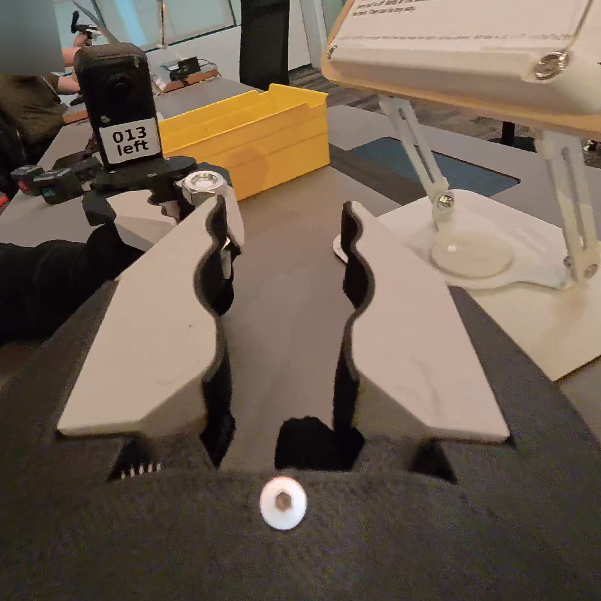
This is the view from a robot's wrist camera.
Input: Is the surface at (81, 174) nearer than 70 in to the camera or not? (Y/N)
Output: Y
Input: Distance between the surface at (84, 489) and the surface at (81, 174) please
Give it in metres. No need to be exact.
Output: They're about 0.95 m apart.
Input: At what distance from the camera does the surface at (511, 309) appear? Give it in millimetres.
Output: About 282 mm.
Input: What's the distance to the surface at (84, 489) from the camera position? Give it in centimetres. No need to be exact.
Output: Close to 6 cm.
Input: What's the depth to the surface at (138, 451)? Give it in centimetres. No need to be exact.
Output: Its depth is about 7 cm.
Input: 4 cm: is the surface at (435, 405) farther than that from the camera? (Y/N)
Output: Y
